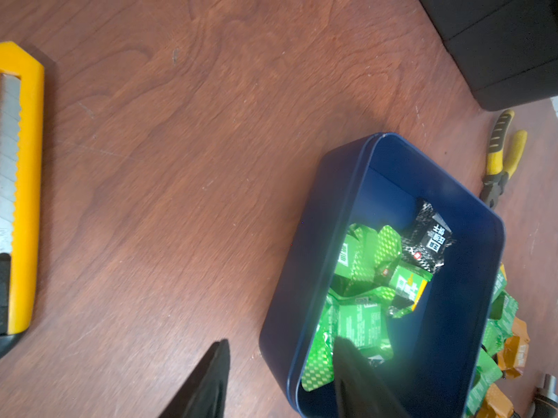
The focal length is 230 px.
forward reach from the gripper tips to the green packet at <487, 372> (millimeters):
119
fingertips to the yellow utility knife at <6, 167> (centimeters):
16.1
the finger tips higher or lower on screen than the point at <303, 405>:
higher
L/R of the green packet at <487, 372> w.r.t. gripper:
right
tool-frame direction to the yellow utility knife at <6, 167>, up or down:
up
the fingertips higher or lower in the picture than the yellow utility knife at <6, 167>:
lower
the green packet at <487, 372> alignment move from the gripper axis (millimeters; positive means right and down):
[261, 218]
